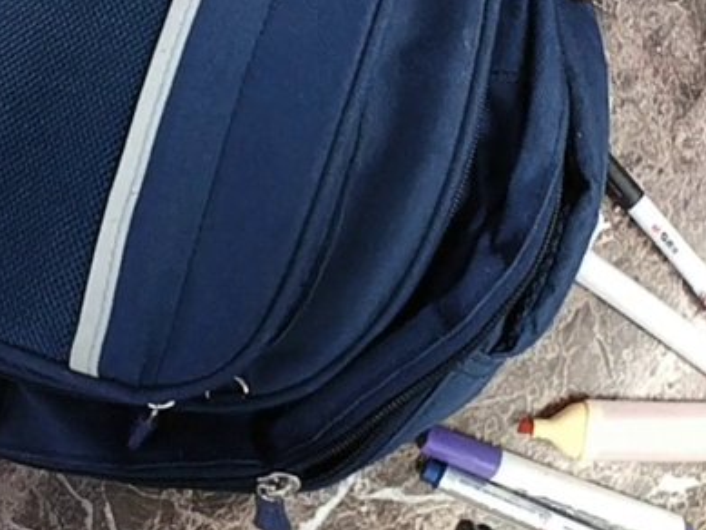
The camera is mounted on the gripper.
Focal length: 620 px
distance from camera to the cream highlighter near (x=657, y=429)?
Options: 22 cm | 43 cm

22 cm

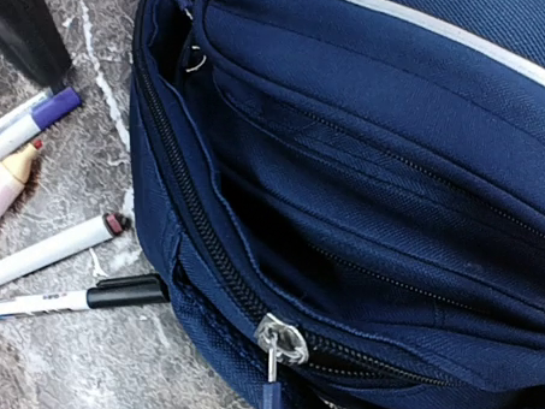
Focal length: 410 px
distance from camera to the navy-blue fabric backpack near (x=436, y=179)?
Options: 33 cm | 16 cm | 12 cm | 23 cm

12 cm

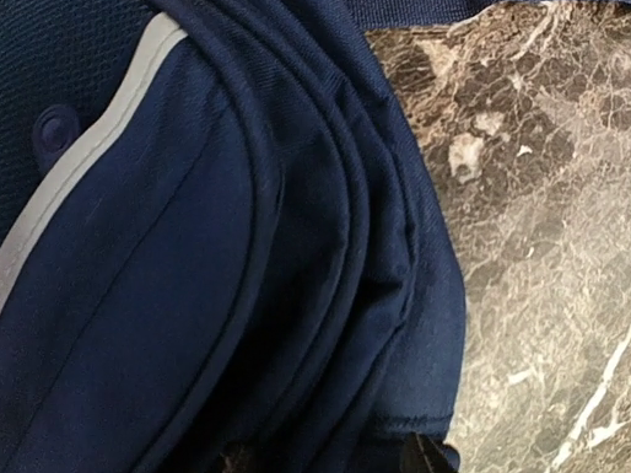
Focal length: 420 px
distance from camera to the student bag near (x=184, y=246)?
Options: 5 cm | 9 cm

9 cm

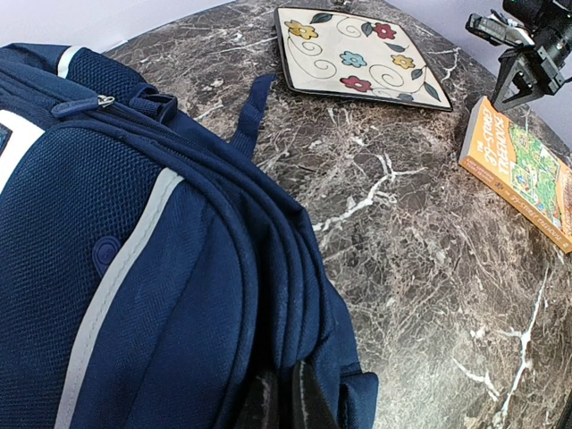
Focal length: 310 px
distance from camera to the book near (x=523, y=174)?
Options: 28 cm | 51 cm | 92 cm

28 cm

